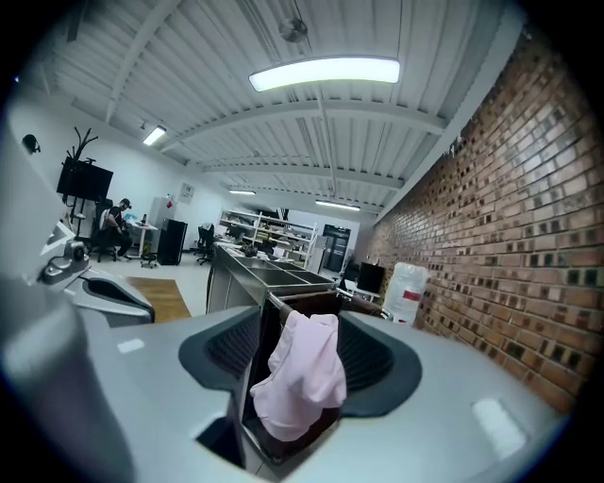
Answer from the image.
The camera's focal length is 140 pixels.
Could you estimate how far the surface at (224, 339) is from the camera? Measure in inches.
2.2
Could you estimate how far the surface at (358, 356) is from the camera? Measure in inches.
2.7
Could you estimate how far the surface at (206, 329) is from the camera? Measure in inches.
2.0
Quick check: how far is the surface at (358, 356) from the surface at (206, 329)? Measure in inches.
3.4
